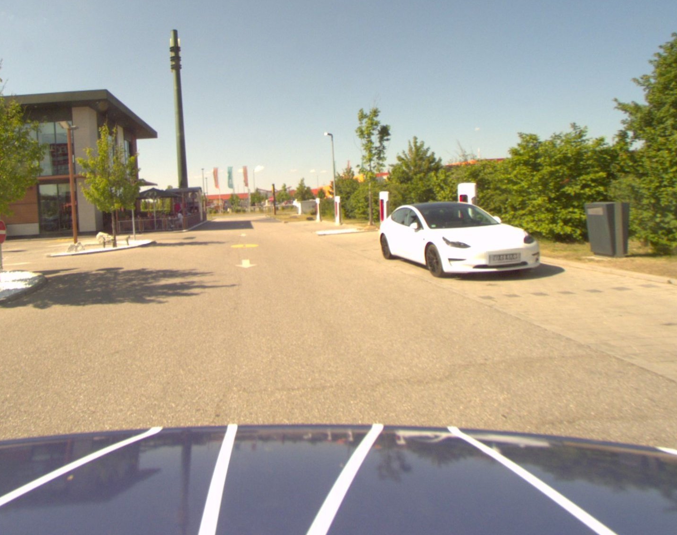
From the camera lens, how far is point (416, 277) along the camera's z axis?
1004 centimetres

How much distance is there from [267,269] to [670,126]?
10.1m

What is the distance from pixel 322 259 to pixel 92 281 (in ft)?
20.4

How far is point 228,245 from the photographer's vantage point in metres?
17.1

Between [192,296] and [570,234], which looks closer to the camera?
[192,296]

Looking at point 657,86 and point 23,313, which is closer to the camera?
point 23,313

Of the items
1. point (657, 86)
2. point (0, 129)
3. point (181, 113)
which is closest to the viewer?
point (0, 129)

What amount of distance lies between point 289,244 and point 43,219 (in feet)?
64.7

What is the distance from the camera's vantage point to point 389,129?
2257cm

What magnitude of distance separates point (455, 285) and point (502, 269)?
0.83 metres

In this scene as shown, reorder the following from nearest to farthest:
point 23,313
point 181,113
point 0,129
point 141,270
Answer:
point 23,313 < point 0,129 < point 141,270 < point 181,113

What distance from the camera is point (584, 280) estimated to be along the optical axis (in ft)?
29.8

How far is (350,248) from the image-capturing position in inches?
615

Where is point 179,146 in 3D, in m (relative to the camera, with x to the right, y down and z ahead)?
(-16.31, -12.26, 40.49)

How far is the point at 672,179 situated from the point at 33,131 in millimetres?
13451

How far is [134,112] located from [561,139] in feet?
92.4

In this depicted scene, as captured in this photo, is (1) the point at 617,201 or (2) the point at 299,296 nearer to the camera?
(2) the point at 299,296

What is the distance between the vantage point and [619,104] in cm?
1419

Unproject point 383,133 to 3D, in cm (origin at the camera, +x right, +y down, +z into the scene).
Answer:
(202, -672, 2202)

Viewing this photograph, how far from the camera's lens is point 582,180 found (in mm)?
12710

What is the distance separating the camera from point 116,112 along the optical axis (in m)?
26.6

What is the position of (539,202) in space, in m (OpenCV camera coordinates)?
(5.14, -1.84, 13.15)

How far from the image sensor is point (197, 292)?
8.07 meters
